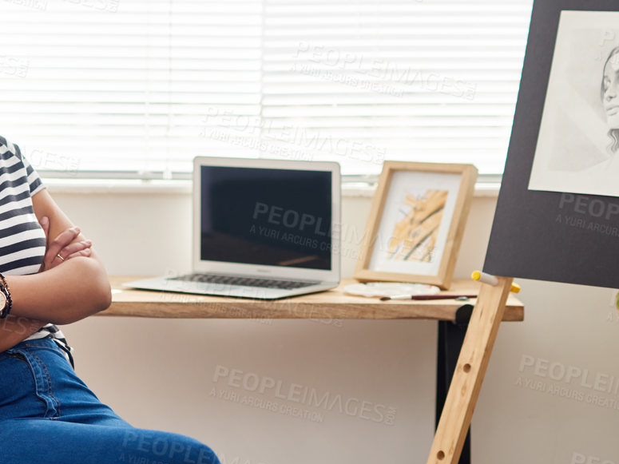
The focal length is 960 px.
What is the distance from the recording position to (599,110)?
1581mm

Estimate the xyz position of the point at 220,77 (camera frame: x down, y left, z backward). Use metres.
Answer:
(-0.36, 0.21, -2.23)

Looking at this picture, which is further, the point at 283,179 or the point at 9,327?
the point at 283,179

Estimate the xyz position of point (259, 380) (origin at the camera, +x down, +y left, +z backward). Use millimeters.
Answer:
(341, 116, -2254)

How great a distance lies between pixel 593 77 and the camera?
5.24 ft

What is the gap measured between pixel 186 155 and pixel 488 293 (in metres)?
0.90

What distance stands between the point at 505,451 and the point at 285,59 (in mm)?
1037

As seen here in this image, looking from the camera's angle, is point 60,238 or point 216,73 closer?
point 60,238

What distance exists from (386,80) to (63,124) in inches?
30.2

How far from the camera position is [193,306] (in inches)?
73.5

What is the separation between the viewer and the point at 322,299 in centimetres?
190

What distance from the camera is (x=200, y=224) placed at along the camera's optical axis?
212cm

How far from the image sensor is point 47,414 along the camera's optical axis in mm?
1420

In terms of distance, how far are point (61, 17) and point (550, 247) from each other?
1.27 meters

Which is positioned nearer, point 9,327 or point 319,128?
point 9,327

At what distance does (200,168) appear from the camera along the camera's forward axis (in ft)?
6.91

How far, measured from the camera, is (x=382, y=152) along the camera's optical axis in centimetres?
226

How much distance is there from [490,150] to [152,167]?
0.79 meters

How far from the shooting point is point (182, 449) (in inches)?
51.9

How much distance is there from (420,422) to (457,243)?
464 millimetres

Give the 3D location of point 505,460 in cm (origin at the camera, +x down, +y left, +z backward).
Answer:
(52, -45, -228)
